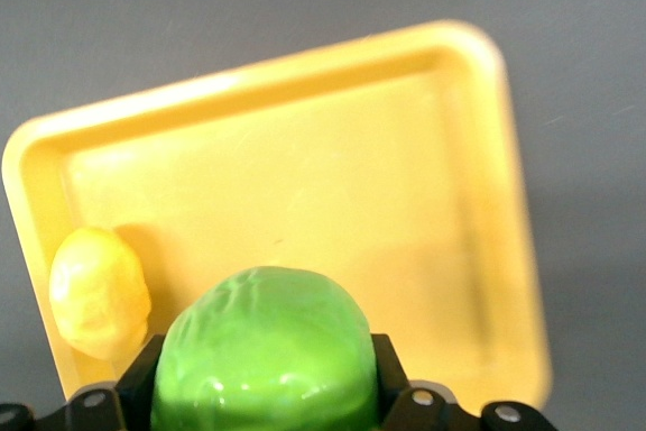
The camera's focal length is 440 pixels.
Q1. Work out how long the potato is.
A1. The actual length of the potato is close to 3.2 in.

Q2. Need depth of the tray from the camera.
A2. The distance from the camera to the tray is 11.2 in.

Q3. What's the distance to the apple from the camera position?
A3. Looking through the camera, the apple is about 4.6 in away.

